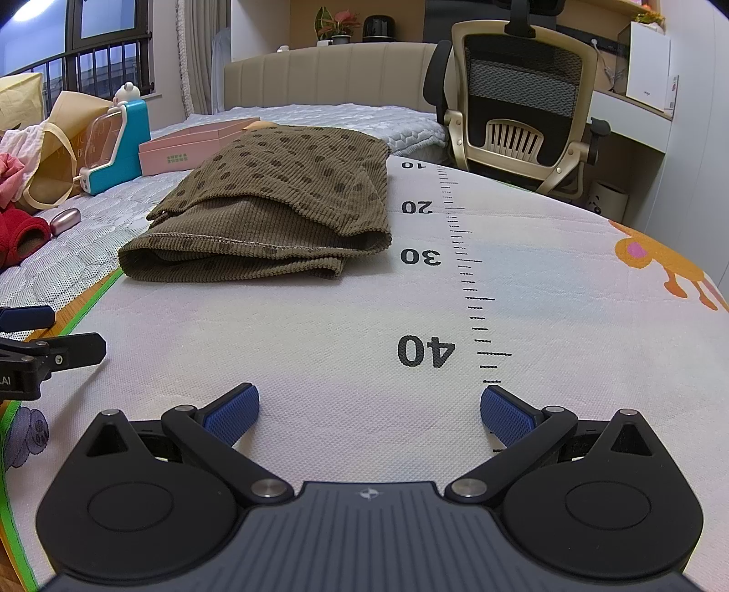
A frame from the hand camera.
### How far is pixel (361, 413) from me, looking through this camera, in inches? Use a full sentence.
The distance between the camera and pixel (361, 413) comes out to 6 inches.

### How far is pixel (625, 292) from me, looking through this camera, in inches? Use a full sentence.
The distance between the camera and pixel (625, 292) comes out to 9 inches.

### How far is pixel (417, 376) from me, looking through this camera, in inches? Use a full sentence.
The distance between the camera and pixel (417, 376) comes out to 6 inches.

